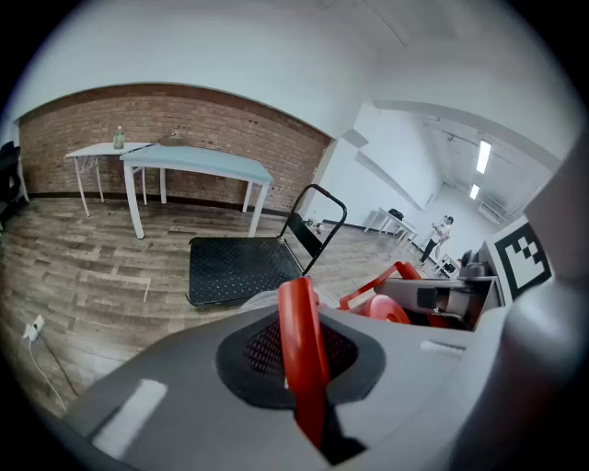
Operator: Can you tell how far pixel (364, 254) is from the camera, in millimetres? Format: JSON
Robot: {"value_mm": 2324}
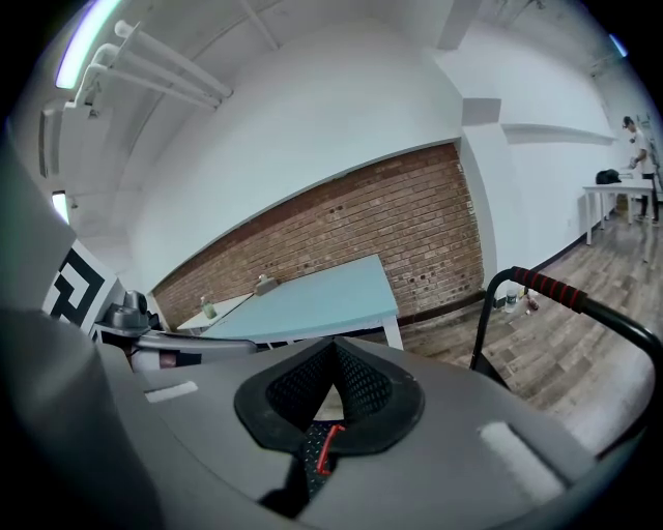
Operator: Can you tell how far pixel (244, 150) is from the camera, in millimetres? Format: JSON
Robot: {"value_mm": 1059}
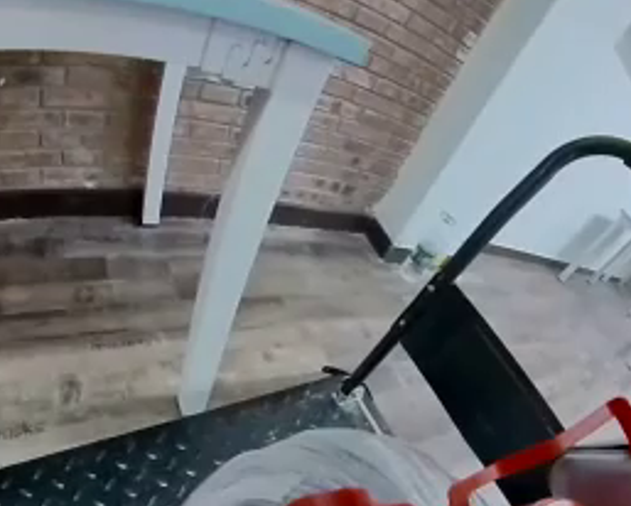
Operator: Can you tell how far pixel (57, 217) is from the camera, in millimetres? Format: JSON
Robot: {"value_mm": 1068}
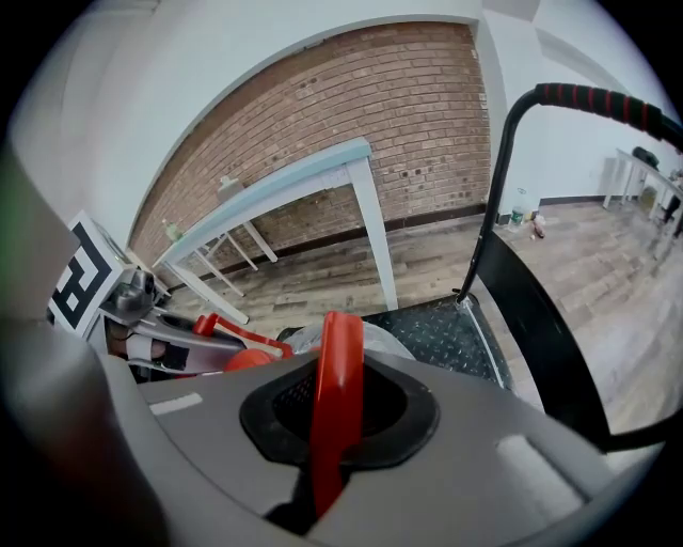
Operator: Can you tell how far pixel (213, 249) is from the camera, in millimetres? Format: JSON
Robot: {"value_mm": 1106}
